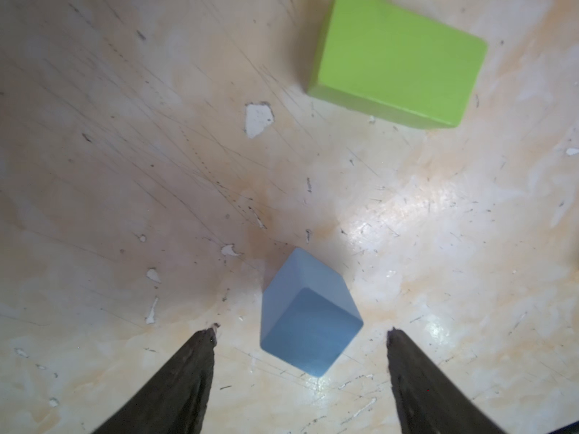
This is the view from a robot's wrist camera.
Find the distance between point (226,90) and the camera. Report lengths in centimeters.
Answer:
I'd say 9.0 centimetres.
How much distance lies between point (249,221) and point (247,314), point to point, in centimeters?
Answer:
Approximately 4.6 centimetres.
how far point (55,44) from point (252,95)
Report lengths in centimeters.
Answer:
~6.6 centimetres
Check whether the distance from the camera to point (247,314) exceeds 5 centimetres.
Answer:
Yes
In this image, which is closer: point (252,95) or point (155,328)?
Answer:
Looks like point (252,95).
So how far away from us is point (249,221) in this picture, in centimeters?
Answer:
I'd say 10.7 centimetres.
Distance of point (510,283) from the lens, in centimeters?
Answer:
Estimated at 13.0 centimetres.
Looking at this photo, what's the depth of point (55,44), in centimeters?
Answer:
It's 8.1 centimetres away.
